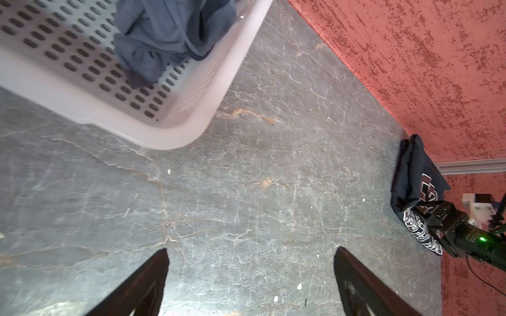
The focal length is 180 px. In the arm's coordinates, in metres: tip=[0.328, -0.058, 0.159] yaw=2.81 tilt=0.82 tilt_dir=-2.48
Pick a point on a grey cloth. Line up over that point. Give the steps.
Grey cloth: at (171, 31)
Going straight down, the gripper lands at: (191, 219)
Gap right in the picture ≈ -0.043 m
Gap up in the picture ≈ 0.183 m
Picture right, in the arm's axes = (cos(yaw), sin(yaw)) = (cos(2.81), sin(2.81)) = (-0.946, 0.326)
Picture up, in the arm's axes = (-sin(yaw), cos(yaw)) = (-0.326, -0.946)
Move = gap right × picture right + gap up × picture up = -0.043 × (-0.946, 0.326) + 0.183 × (-0.326, -0.946) = (-0.019, -0.187) m
Target = tip + move = (0.328, -0.058) + (-0.019, -0.187) = (0.309, -0.245) m
Distance to move = √((-0.019)² + (-0.187)²) = 0.188 m
Lined up to begin with (within 0.02 m)? 0.188 ≥ 0.02, so no
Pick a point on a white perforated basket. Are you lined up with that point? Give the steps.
White perforated basket: at (58, 62)
Going straight down, the gripper lands at: (191, 219)
Gap right in the picture ≈ -0.137 m
Gap up in the picture ≈ 0.150 m
Picture right, in the arm's axes = (cos(yaw), sin(yaw)) = (cos(2.81), sin(2.81)) = (-0.946, 0.326)
Picture up, in the arm's axes = (-sin(yaw), cos(yaw)) = (-0.326, -0.946)
Move = gap right × picture right + gap up × picture up = -0.137 × (-0.946, 0.326) + 0.150 × (-0.326, -0.946) = (0.081, -0.187) m
Target = tip + move = (0.328, -0.058) + (0.081, -0.187) = (0.409, -0.245) m
Distance to move = √(0.081² + (-0.187)²) = 0.204 m
Lined up (within 0.02 m)? 0.204 ≥ 0.02, so no
